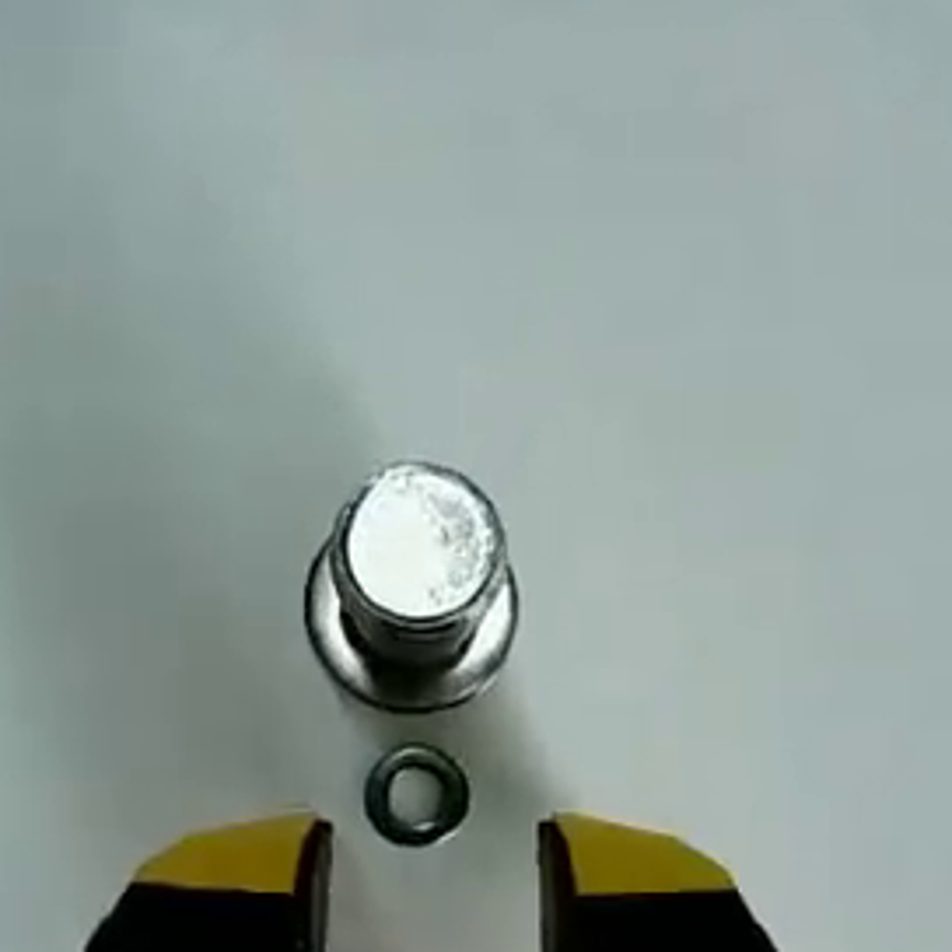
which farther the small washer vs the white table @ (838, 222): the white table
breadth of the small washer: 19 mm
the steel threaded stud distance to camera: 77 mm
